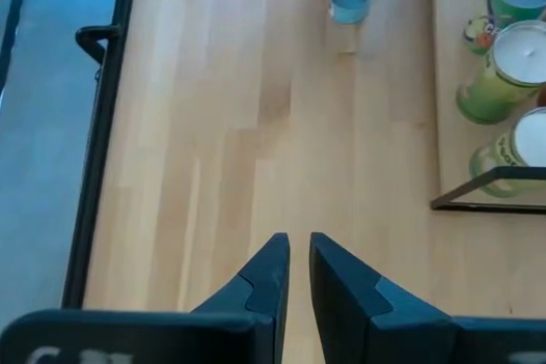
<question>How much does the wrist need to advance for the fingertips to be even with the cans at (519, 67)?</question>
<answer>Around 25cm forward.</answer>
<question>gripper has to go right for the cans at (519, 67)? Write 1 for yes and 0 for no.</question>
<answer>1</answer>
